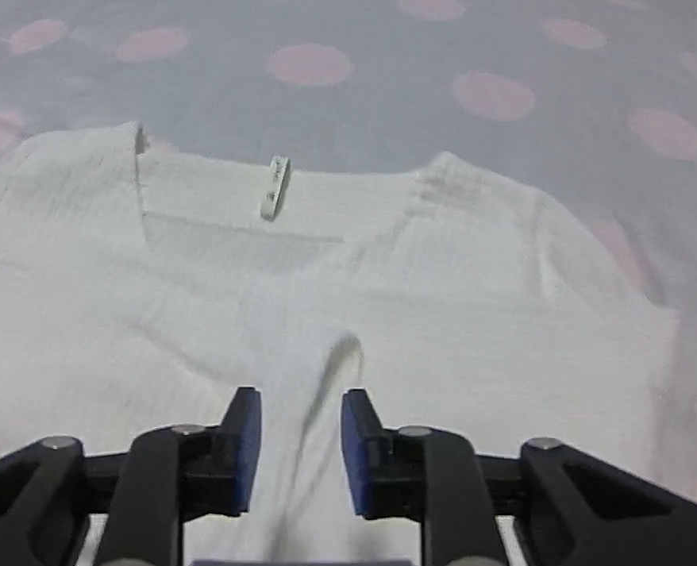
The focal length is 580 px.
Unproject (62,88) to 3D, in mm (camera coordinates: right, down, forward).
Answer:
(-238, -162, 434)

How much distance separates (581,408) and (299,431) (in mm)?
132

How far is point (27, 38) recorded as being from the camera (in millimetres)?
506

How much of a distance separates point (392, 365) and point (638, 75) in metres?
0.406

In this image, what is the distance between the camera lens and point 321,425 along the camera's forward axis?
25.5cm

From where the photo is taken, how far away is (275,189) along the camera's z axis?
35.5 centimetres

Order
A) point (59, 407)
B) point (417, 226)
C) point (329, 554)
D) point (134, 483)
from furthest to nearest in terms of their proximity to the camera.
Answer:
point (417, 226) > point (59, 407) > point (329, 554) > point (134, 483)

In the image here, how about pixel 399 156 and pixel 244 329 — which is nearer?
pixel 244 329

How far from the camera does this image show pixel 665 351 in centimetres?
28.3

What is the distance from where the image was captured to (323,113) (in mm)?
414

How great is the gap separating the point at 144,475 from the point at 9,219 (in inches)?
12.38

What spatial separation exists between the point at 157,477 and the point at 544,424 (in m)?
0.214

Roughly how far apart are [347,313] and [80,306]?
14.0 cm

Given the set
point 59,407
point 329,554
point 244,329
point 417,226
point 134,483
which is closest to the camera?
point 134,483

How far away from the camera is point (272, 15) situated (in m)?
0.531

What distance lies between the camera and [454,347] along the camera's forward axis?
0.283 meters

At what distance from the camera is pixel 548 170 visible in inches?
15.02

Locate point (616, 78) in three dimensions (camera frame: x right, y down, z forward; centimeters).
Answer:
(24.8, -18.3, 48.0)

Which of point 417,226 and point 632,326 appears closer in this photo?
point 632,326

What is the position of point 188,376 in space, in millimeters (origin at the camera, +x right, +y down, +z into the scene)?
(-74, 44, 267)

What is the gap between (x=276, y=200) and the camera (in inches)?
13.72

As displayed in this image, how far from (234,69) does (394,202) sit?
20.1 cm

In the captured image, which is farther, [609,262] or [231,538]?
[609,262]
